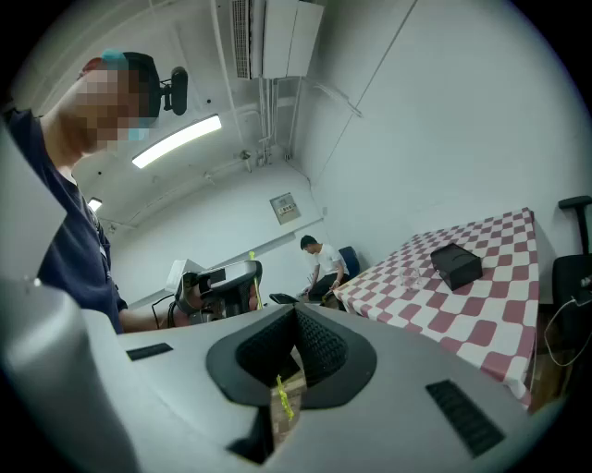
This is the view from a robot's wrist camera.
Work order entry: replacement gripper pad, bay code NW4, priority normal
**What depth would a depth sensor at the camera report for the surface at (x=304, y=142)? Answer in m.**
About 2.29 m from the camera.

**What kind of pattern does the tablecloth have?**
Red and white checks

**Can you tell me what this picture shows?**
It shows a fisheye view of a white-walled room with a person wearing headgear close by on the left, another person sitting in the background, and a table with a checked cover on the right.

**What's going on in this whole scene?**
A wide, round-edged view looks across a pale grey device with a dark opening into a plain white room. Someone in a dark blue top stands close on the left with their face blurred out, while a person in a white shirt sits farther back. On the right, a black box rests on a covered table, and a bright light hangs from the ceiling.

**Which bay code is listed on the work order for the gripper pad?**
The bay code listed is NW4.

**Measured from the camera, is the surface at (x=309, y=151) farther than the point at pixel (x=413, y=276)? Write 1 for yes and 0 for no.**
1

